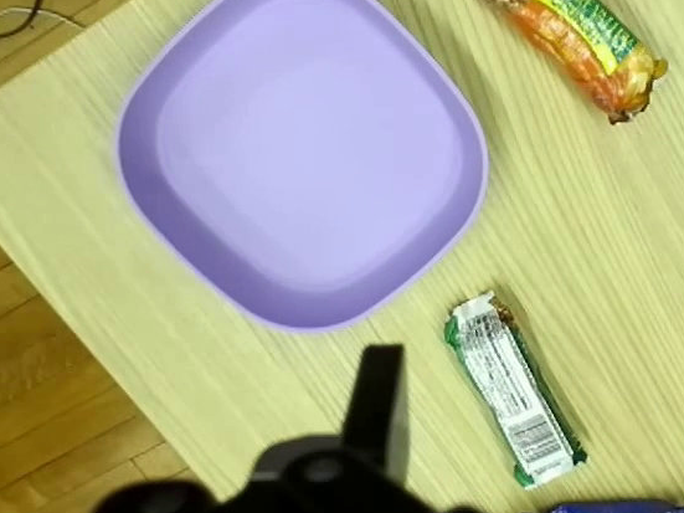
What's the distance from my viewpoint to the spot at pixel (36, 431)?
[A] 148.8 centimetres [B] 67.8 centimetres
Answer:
[A] 148.8 centimetres
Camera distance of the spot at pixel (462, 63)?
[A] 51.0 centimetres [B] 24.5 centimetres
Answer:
[A] 51.0 centimetres
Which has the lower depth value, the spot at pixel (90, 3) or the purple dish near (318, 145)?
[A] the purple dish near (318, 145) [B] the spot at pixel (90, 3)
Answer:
[A] the purple dish near (318, 145)
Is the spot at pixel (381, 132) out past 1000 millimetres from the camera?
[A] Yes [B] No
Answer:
[B] No
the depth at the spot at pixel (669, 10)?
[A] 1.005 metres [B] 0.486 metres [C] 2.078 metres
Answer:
[B] 0.486 metres
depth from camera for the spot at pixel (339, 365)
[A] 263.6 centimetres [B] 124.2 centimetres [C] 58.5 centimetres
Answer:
[C] 58.5 centimetres
